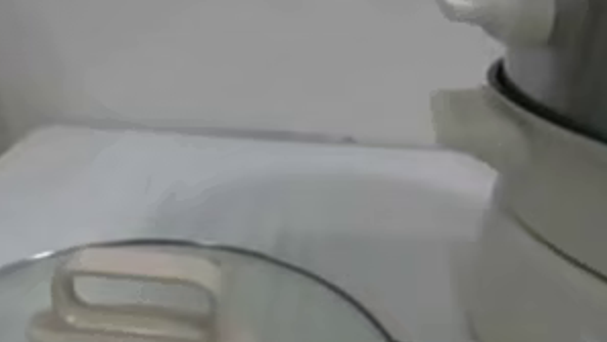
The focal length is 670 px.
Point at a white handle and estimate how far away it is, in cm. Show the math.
Location: (495, 3)
Endpoints: (442, 10), (554, 10)
Size in the image = 554 - 442 = 112 px
True size ~ 4.6 cm
Distance = focal length * true size / size in the image = 670 * 4.6 / 112 = 27.5 cm
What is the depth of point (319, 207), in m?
0.551
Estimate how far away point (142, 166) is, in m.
0.622
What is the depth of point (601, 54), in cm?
25.9
